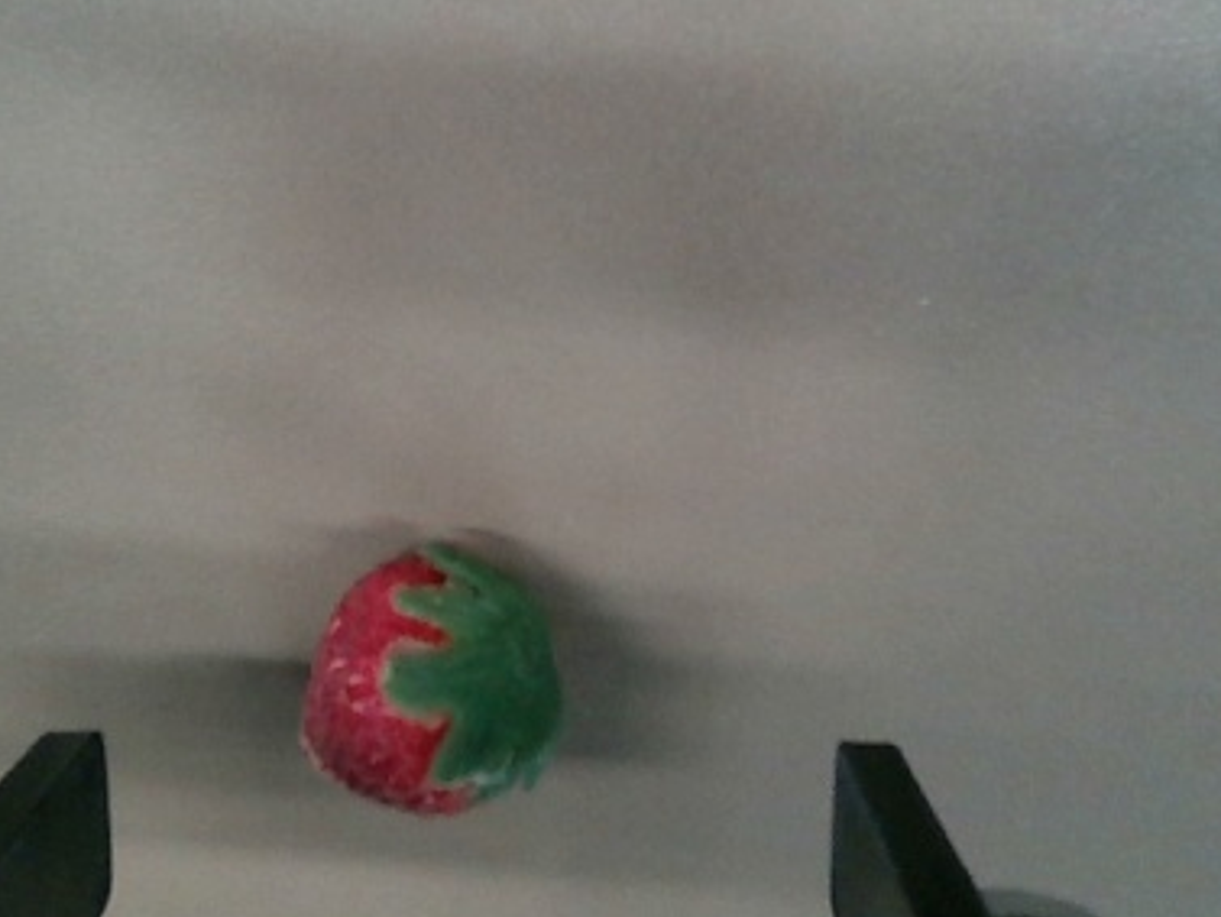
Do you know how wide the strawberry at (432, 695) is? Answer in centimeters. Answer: Close to 3 centimeters.
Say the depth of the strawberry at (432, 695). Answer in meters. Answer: Somewhere near 0.14 meters.
